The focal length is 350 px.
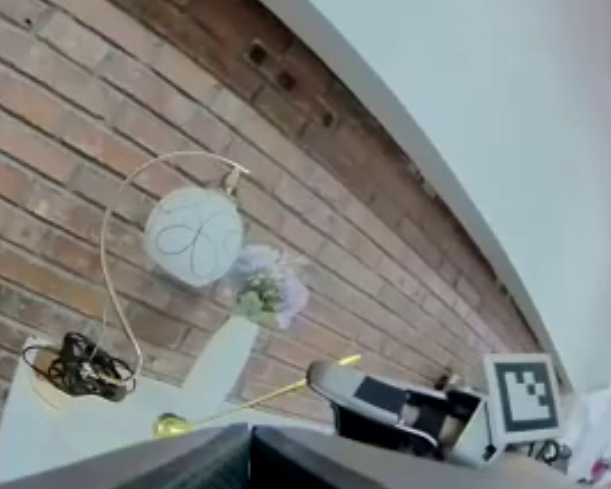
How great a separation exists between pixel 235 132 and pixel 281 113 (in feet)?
0.34

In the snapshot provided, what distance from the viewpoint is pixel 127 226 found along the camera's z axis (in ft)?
1.74

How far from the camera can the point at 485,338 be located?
1349mm

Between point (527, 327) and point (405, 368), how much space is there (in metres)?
0.95

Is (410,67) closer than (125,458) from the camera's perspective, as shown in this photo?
No

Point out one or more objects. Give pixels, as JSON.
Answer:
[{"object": "spoon", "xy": [256, 398]}]

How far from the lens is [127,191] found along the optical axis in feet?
1.70

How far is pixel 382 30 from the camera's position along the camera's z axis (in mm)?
563

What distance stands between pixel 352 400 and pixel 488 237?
0.86 m

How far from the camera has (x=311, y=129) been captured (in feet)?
2.26

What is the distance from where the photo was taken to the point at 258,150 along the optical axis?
0.64 metres

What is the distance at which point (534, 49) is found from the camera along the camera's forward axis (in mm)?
889

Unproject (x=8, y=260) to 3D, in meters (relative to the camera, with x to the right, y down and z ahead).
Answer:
(-0.465, 0.023, 0.427)

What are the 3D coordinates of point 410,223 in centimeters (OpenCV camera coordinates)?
(27.6, -5.5, 91.5)

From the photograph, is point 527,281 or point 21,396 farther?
point 527,281

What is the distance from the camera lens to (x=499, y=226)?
92.0 centimetres

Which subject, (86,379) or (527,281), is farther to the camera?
(527,281)

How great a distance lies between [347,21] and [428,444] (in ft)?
1.92
